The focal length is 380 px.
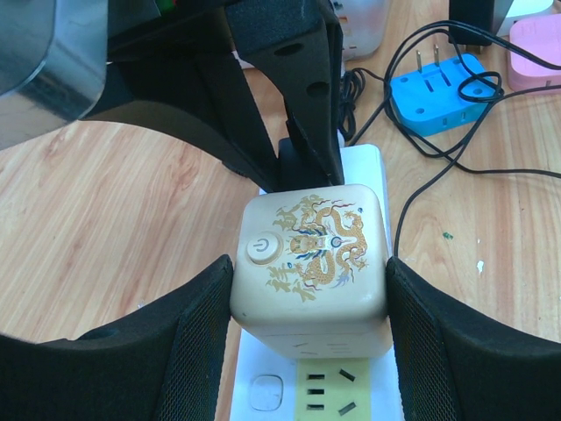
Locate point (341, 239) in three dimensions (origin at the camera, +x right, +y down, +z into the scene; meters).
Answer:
(0.022, 0.010, 0.137)

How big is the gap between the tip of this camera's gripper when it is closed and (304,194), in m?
0.027

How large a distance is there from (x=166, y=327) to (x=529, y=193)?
217mm

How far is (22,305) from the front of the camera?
0.310 meters

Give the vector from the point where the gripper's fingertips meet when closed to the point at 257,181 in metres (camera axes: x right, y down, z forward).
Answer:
(-0.024, -0.033, 0.031)

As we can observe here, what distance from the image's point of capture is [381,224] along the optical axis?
0.461 ft

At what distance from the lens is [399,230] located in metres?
0.227

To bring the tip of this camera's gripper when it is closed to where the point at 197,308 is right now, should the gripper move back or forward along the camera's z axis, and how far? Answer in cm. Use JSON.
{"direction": "back", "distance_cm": 5.1}

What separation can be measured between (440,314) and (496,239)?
146 millimetres

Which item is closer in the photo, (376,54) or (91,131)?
(376,54)

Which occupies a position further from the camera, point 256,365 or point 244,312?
point 256,365

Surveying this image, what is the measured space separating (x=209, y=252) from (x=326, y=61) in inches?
7.39

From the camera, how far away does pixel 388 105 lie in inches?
11.10

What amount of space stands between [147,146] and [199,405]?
31.6 centimetres

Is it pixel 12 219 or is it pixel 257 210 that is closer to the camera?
pixel 257 210

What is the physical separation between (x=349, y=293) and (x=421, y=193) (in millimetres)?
137

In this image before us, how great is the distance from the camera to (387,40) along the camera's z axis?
1.080ft

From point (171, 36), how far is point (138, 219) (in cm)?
23.8

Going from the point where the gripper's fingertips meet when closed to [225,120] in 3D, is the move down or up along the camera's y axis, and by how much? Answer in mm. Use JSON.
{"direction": "up", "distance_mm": 55}

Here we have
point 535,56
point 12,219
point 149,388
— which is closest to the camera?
point 149,388

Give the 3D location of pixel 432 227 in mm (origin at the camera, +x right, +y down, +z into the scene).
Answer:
(92, 10, 221)

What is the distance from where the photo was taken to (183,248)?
0.927 ft

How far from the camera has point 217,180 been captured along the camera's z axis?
1.014ft

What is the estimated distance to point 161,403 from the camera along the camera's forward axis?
0.070 metres

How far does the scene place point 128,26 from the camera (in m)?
0.095

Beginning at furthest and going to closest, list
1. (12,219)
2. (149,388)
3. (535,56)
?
1. (12,219)
2. (535,56)
3. (149,388)

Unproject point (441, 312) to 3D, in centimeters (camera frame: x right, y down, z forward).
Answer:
(3.8, 2.4, 8.5)
